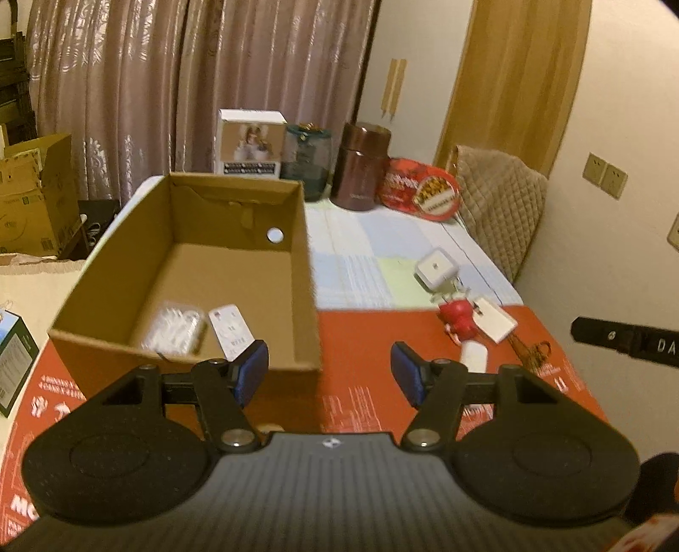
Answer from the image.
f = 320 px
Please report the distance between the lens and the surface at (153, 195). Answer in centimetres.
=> 37.9 centimeters
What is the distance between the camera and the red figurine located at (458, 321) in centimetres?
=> 42.9 centimeters
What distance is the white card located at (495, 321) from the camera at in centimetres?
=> 47.8 centimeters
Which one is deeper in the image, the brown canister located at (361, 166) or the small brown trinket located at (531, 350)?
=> The brown canister
